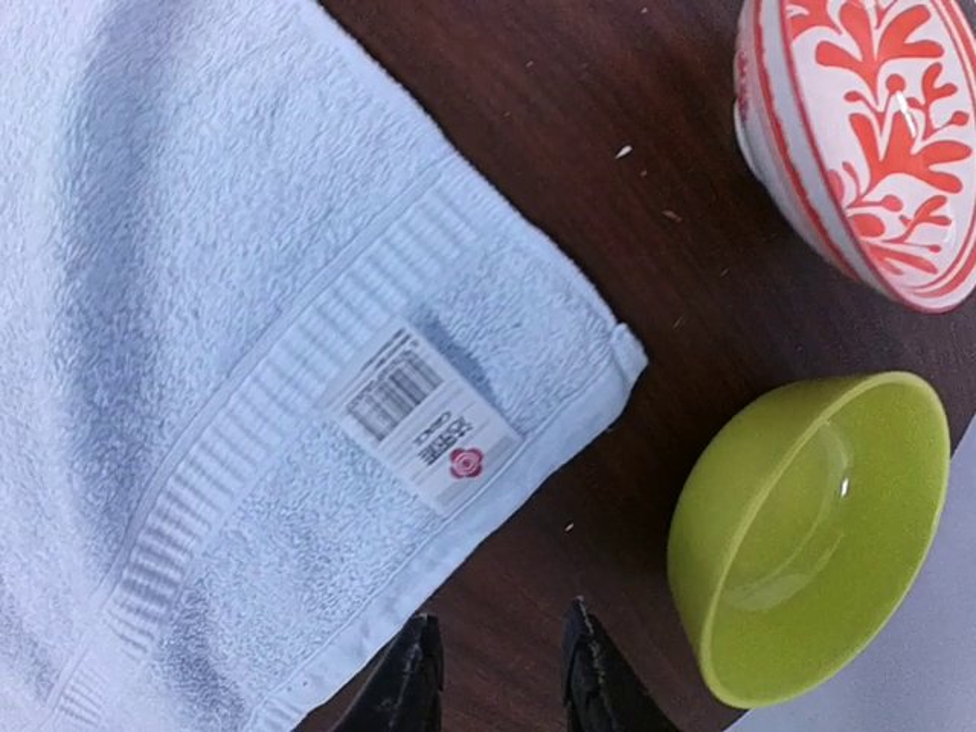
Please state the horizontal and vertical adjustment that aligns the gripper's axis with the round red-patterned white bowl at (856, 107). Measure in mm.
124 mm right, then 115 mm up
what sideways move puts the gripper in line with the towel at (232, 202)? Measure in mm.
67 mm left
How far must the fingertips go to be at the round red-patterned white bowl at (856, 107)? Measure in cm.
19.5 cm
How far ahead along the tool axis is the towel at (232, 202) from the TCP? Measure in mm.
57 mm
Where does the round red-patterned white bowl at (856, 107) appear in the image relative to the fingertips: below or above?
above
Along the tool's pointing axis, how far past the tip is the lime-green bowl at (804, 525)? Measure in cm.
6.5 cm
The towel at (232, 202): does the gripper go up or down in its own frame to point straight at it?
up
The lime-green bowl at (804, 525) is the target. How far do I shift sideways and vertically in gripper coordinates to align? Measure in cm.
11.5 cm right, then 3.6 cm down
